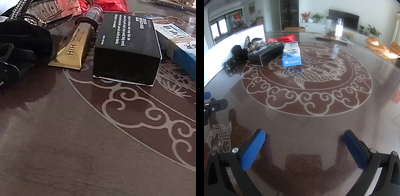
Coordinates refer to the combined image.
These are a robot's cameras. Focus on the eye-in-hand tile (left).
**Question:** Quick one: depth of the gold tube at (x=74, y=45), in cm? Format: JSON
**Answer:** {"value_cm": 22.5}

**Question:** If I'm looking through this camera, how far away is the brown table at (x=57, y=158), in cm? Format: JSON
**Answer:** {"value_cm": 13.5}

**Question:** Tell me how far into the scene the black box at (x=126, y=49) sits, measured from the camera. In cm, please. Format: JSON
**Answer:** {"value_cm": 17.7}

**Question:** distance from the black box at (x=126, y=49) to the brown table at (x=57, y=158), in cm? Format: JSON
**Answer:** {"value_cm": 10.5}

**Question:** How long would a straight line from the spot at (x=160, y=86) to the gold tube at (x=74, y=45) be, in cm? Format: JSON
**Answer:** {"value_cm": 9.8}

**Question:** Range to the spot at (x=177, y=46), in cm? Format: JSON
**Answer:** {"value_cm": 22.1}

**Question:** Less than 9 cm between the lens and the spot at (x=106, y=68)? Format: JSON
**Answer:** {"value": false}

